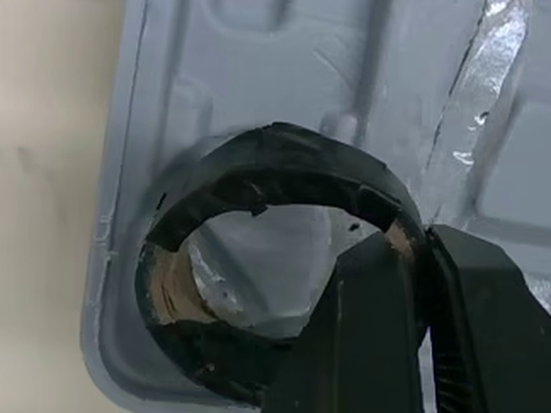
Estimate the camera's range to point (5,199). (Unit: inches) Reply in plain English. From the lens, point (5,199) is about 5.8 in away.
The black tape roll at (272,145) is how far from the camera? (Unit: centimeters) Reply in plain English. The distance between the lens and the black tape roll at (272,145) is 11.1 cm.
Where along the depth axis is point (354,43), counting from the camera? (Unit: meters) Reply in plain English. Relative to the camera, point (354,43) sits at a depth of 0.131 m.
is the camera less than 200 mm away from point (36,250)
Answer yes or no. yes
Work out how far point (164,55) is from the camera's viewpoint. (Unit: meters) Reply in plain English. Point (164,55) lies at roughly 0.123 m from the camera.
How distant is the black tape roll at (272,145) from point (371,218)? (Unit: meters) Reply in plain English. The segment joining point (371,218) and the black tape roll at (272,145) has a length of 0.023 m.
